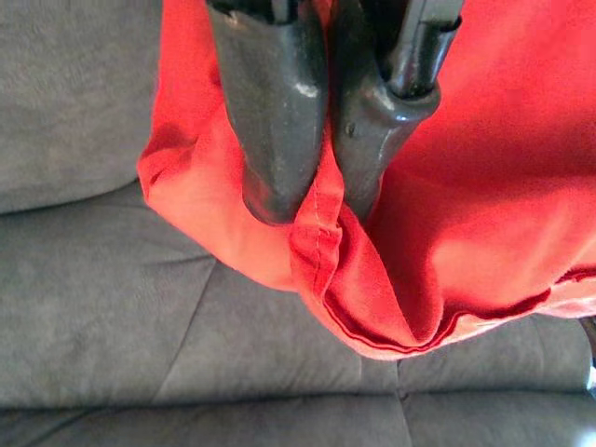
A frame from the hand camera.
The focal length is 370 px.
Input: Camera-to-cloth near x=320, y=241 range?
Output: about 7 cm
Input: Camera-to-point x=333, y=158 range?
Output: about 6 cm
Input: Camera-to-point x=215, y=219 range?
Output: about 11 cm
Input: Camera-to-point x=509, y=131 range?
Output: about 10 cm
Input: Camera-to-point x=98, y=330 range?
Output: about 40 cm
Input: Camera-to-point x=236, y=352 range?
Output: about 48 cm
Input: Checking: how far is point x=158, y=275 from my camera right now?
Output: about 44 cm
